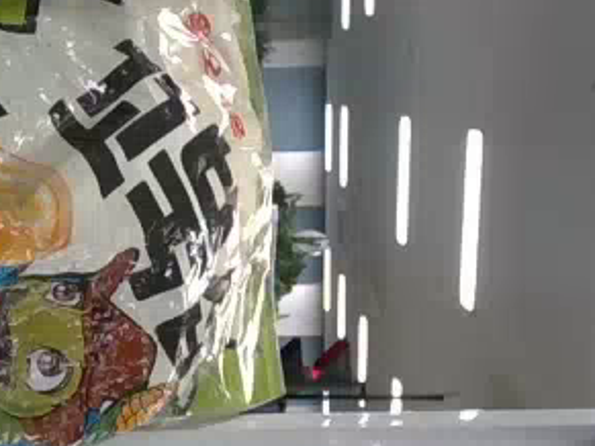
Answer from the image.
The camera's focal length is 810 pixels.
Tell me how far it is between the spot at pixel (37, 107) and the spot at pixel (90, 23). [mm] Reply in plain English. About 34 mm, straight-line.
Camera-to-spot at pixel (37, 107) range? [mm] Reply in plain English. I'd say 218 mm.
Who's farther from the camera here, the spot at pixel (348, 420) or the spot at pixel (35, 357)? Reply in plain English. The spot at pixel (348, 420) lies farther out.
